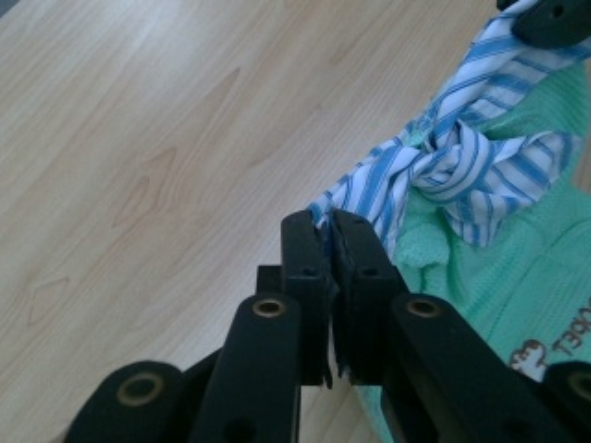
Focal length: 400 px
More than 73 millimeters between the camera and the point at (x=479, y=146)?
A: No
B: Yes
Answer:
B
Is the point at (x=486, y=299) nearer than 500 millimeters to the camera or not?
A: No
B: Yes
Answer:
B
Depth of the point at (x=2, y=67) from the viewer?
A: 275 millimeters
B: 533 millimeters
Answer:
A
Straight-line distance, the point at (x=486, y=299) to the point at (x=479, y=146)?
A: 164 millimeters
B: 116 millimeters
Answer:
B
